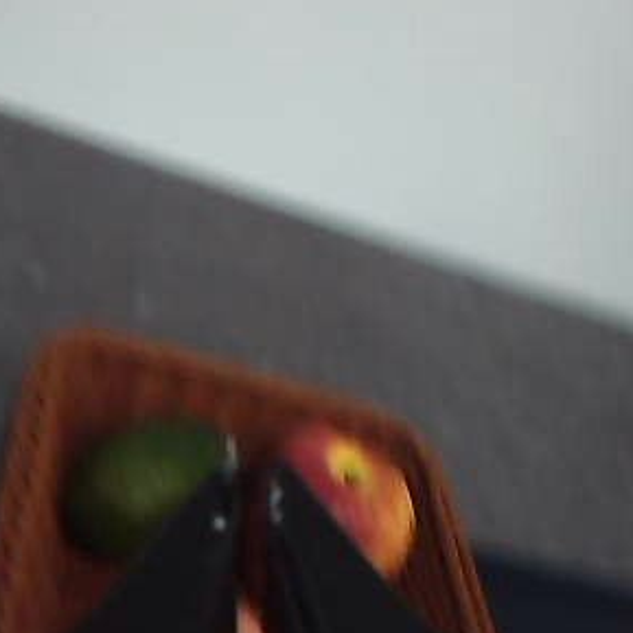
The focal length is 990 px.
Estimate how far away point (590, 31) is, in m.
0.730
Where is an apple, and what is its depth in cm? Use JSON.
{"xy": [351, 476], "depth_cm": 41.3}
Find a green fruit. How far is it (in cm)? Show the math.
Pixel: (132, 476)
Endpoints: (72, 541), (184, 421)
Size in pixels = sqrt((184 - 72)^2 + (541 - 421)^2) = 164 px
Actual size ≈ 6.5 cm
Distance = focal length * actual size / size in pixels = 990 * 6.5 / 164 = 39.2 cm
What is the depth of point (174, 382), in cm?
46.0
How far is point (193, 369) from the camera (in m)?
0.460
